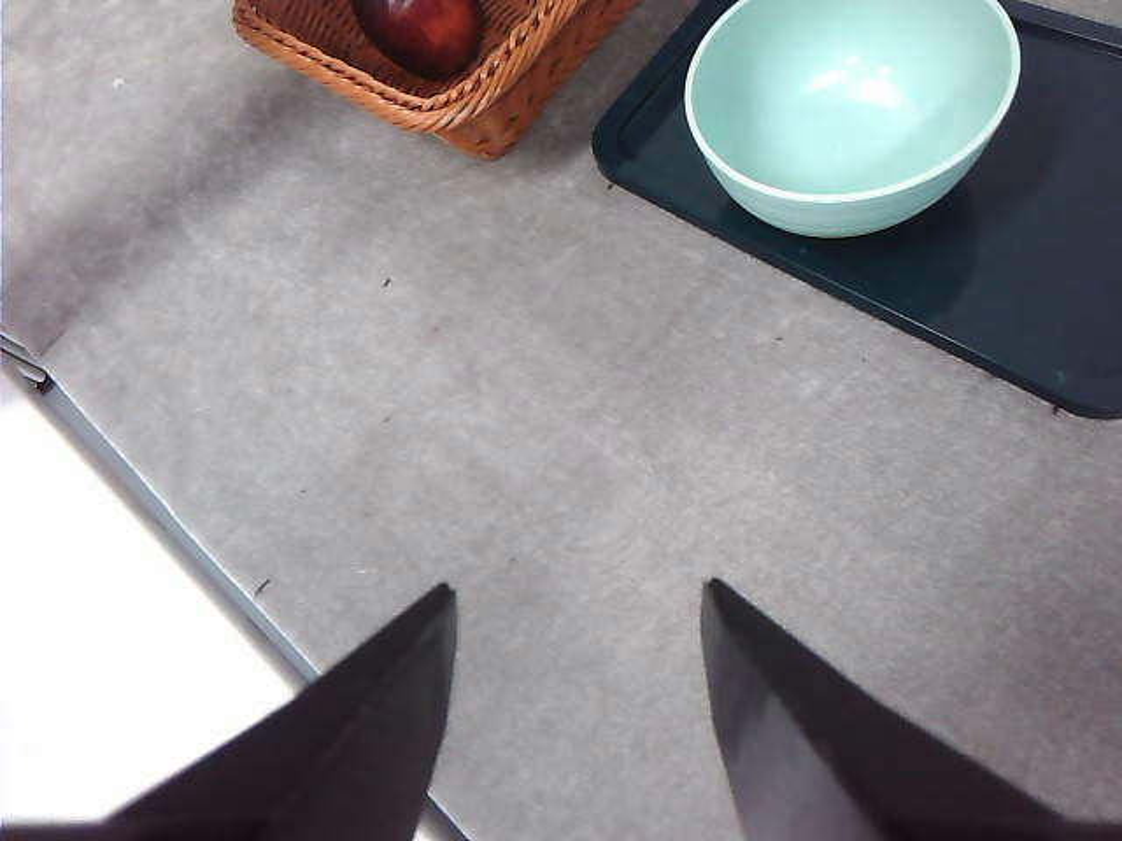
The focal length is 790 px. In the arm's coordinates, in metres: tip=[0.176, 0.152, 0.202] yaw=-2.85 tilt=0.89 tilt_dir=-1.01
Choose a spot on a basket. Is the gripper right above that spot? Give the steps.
Basket: at (481, 109)
Where the gripper would land: (737, 732)
Error right in the picture ≈ -0.081 m
Error up in the picture ≈ 0.252 m
Picture right, in the arm's axes = (cos(yaw), sin(yaw)) = (cos(-2.85), sin(-2.85)) = (-0.958, -0.287)
Picture up, in the arm's axes = (-sin(yaw), cos(yaw)) = (0.287, -0.958)
Move = error right · picture right + error up · picture up = -0.081 · (-0.958, -0.287) + 0.252 · (0.287, -0.958) = (0.150, -0.218) m
New position = tip + move = (0.176, 0.152) + (0.150, -0.218) = (0.326, -0.066) m
Length of the move = √(0.150² + (-0.218)²) = 0.265 m
Lined up (within 0.02 m)? 0.265 ≥ 0.02, so no
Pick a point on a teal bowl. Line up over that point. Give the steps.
Teal bowl: at (838, 114)
Where the gripper would land: (737, 732)
Error right in the picture ≈ 0.069 m
Error up in the picture ≈ 0.256 m
Picture right, in the arm's axes = (cos(yaw), sin(yaw)) = (cos(-2.85), sin(-2.85)) = (-0.958, -0.287)
Picture up, in the arm's axes = (-sin(yaw), cos(yaw)) = (0.287, -0.958)
Move = error right · picture right + error up · picture up = 0.069 · (-0.958, -0.287) + 0.256 · (0.287, -0.958) = (0.007, -0.265) m
New position = tip + move = (0.176, 0.152) + (0.007, -0.265) = (0.183, -0.113) m
Length of the move = √(0.007² + (-0.265)²) = 0.265 m
Lined up to begin with (within 0.02 m)? 0.265 ≥ 0.02, so no
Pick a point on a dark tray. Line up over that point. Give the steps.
Dark tray: at (1003, 275)
Where the gripper would land: (737, 732)
Error right in the picture ≈ 0.118 m
Error up in the picture ≈ 0.164 m
Picture right, in the arm's axes = (cos(yaw), sin(yaw)) = (cos(-2.85), sin(-2.85)) = (-0.958, -0.287)
Picture up, in the arm's axes = (-sin(yaw), cos(yaw)) = (0.287, -0.958)
Move = error right · picture right + error up · picture up = 0.118 · (-0.958, -0.287) + 0.164 · (0.287, -0.958) = (-0.066, -0.191) m
New position = tip + move = (0.176, 0.152) + (-0.066, -0.191) = (0.110, -0.039) m
Length of the move = √((-0.066)² + (-0.191)²) = 0.202 m
Lined up to begin with (within 0.02 m)? 0.202 ≥ 0.02, so no
